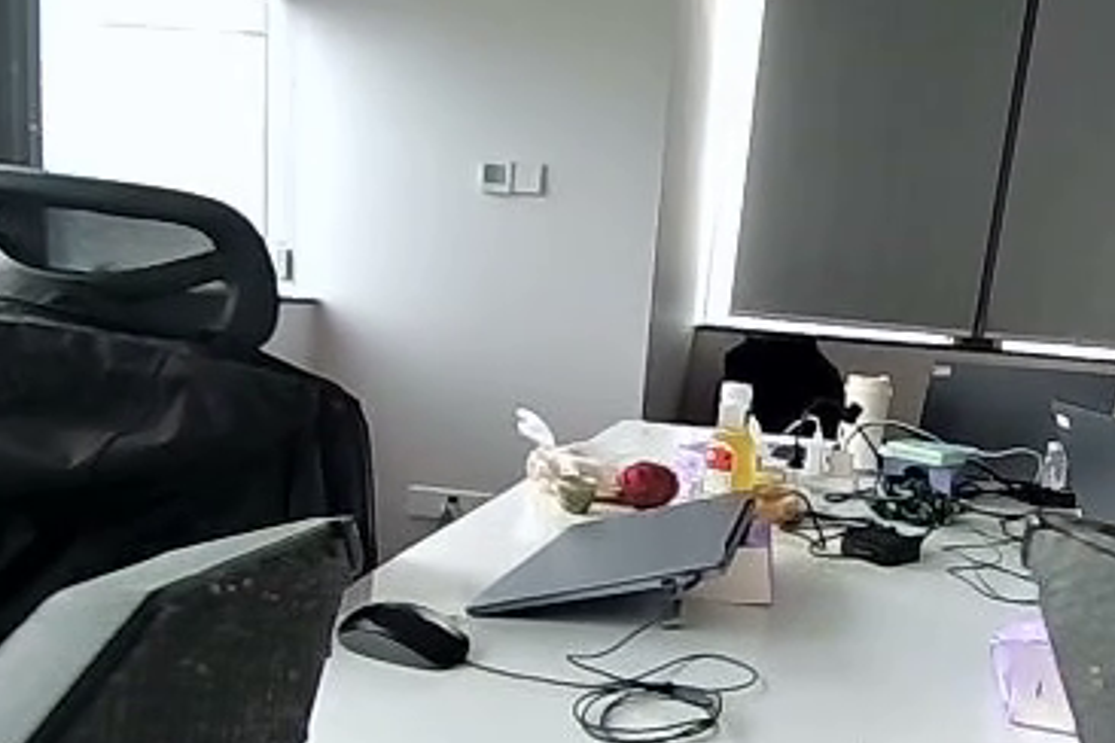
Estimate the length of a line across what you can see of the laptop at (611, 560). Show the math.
Actual span: about 24.1 cm
Opposite edges: (496, 583), (744, 534)
Apparent span = sqrt((744 - 496)^2 + (583 - 534)^2) = 253 px
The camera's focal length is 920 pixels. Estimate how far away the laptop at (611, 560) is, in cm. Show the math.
Distance = focal length * actual span / apparent span = 920 * 24.1 / 253 = 87.6 cm
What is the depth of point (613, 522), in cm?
105.4
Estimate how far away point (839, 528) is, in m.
1.22
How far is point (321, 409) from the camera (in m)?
0.78
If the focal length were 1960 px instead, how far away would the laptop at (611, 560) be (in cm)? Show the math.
Distance = focal length * actual span / apparent span = 1960 * 24.1 / 253 = 186.7 cm
